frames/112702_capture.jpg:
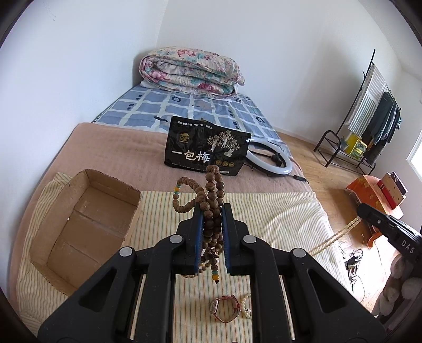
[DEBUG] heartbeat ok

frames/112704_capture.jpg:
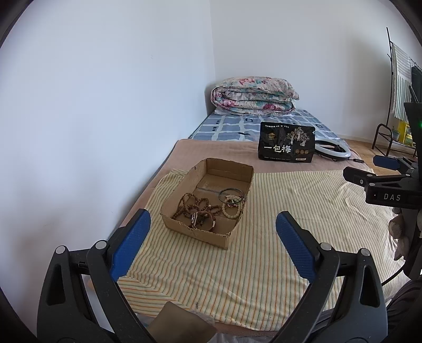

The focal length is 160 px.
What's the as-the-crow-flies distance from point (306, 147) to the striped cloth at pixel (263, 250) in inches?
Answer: 17.6 in
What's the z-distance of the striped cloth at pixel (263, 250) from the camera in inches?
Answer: 12.0 in
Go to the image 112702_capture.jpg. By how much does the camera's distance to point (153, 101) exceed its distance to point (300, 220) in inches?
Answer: 15.1 in
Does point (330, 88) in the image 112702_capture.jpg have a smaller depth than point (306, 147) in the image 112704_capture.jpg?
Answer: no
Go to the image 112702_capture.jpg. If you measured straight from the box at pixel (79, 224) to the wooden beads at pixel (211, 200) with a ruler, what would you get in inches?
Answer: 12.7 in
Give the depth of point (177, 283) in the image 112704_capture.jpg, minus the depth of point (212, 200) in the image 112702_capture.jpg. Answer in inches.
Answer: 5.1 in
